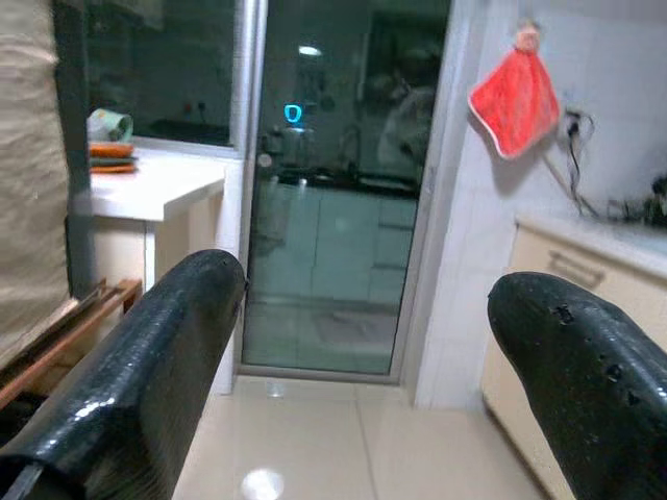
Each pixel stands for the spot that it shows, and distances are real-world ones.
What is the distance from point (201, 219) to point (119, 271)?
0.33 m

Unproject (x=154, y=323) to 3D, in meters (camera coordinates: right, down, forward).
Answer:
(-0.028, 0.012, 0.067)

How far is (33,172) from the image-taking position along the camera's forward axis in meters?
0.50

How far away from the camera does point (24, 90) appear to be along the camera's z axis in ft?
1.58

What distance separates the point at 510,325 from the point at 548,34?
4.495 feet

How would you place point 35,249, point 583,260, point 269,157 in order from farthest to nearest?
1. point 269,157
2. point 583,260
3. point 35,249

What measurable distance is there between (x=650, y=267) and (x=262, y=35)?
1.15 metres

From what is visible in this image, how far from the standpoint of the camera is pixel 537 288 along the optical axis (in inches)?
3.50

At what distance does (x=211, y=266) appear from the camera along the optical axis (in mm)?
92

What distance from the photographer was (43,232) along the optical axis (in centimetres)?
53.1

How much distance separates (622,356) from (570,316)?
1.2cm

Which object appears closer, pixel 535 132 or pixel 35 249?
pixel 35 249

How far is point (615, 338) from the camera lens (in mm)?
68

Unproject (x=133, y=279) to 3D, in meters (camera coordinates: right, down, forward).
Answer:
(-0.379, 0.066, 0.813)

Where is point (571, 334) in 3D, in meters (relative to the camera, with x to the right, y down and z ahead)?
(0.041, 0.015, 0.074)

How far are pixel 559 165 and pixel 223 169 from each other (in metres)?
1.00

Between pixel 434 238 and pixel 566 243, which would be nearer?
pixel 566 243

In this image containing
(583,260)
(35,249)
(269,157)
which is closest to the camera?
(35,249)

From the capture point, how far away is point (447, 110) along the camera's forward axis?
4.438 feet

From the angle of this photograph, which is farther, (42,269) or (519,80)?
(519,80)

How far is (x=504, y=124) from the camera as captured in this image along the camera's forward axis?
3.890ft

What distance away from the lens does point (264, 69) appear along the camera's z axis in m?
1.30

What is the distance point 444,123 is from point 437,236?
36.4cm
